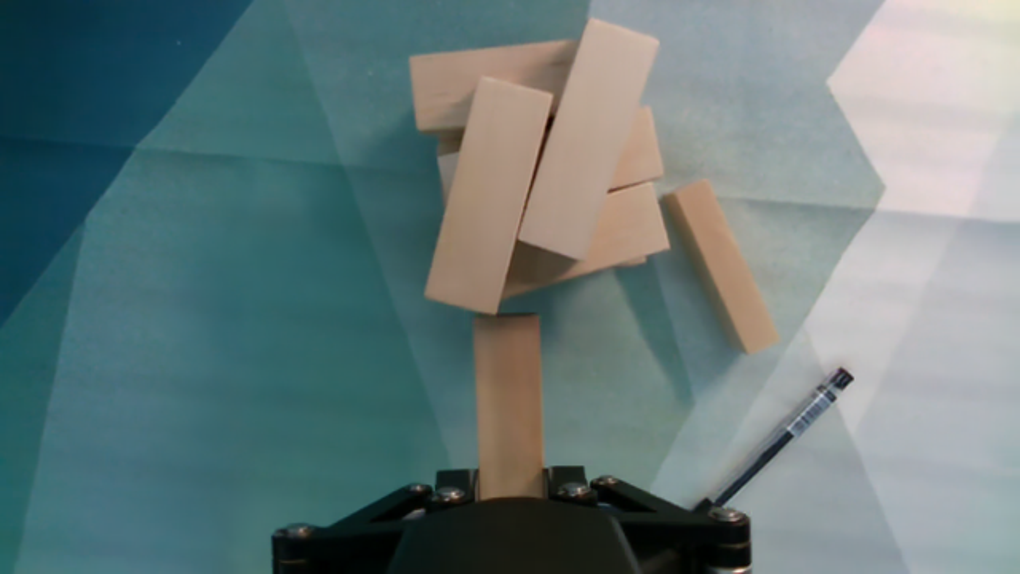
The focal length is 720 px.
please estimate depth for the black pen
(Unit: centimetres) 32.2 cm
